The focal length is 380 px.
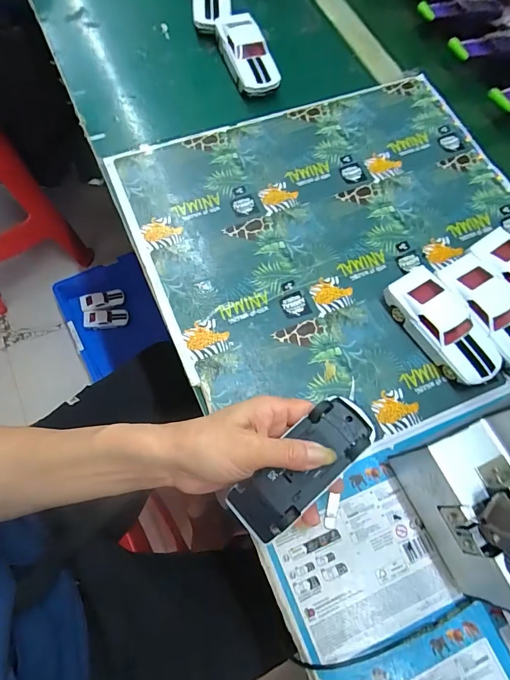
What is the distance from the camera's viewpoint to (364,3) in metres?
0.717

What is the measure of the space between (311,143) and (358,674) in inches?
22.07

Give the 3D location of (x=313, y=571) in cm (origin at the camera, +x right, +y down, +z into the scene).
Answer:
(5.0, 19.9, 30.3)

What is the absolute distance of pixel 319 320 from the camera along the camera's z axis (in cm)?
40.5

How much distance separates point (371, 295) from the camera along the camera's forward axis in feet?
1.368

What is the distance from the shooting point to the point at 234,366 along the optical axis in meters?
0.379

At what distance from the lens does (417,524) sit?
32.4 centimetres

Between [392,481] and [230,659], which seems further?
[230,659]

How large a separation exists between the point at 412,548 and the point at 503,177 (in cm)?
45.6

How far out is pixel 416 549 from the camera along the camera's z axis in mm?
315

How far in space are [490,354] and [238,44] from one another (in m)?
0.490

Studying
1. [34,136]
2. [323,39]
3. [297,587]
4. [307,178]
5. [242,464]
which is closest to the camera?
[242,464]

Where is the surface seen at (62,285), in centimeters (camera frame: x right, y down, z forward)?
(-60.6, -16.5, 119.5)

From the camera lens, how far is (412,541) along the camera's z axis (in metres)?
0.318

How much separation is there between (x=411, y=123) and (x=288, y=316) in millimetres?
329

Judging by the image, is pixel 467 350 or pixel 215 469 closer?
pixel 215 469

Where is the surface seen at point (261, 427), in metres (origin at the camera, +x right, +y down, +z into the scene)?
(0.005, 0.068, 0.282)

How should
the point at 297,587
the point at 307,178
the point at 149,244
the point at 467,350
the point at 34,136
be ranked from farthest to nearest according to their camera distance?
1. the point at 34,136
2. the point at 307,178
3. the point at 149,244
4. the point at 467,350
5. the point at 297,587

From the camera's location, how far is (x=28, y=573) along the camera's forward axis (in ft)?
1.161

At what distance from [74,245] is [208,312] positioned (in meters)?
1.056

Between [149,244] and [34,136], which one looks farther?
[34,136]

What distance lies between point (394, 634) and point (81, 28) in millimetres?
852

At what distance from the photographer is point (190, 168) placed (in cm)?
48.4
